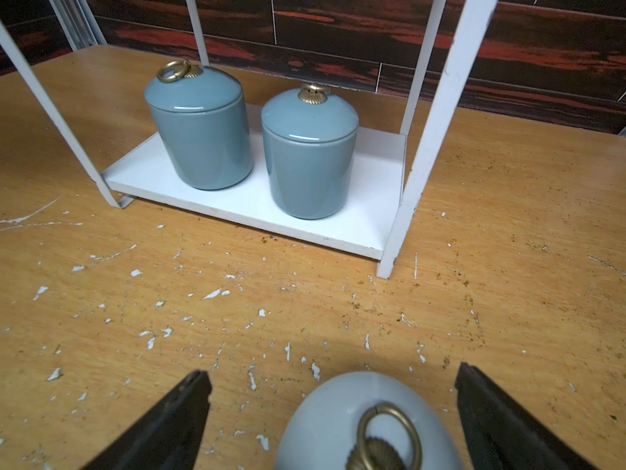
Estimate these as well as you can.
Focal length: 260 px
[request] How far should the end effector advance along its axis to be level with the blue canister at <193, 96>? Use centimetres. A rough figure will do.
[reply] 16 centimetres
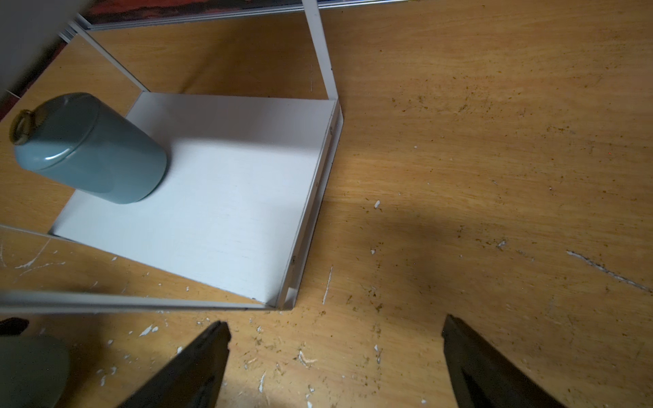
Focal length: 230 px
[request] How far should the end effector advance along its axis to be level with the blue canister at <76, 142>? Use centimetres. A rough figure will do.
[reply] 12 centimetres
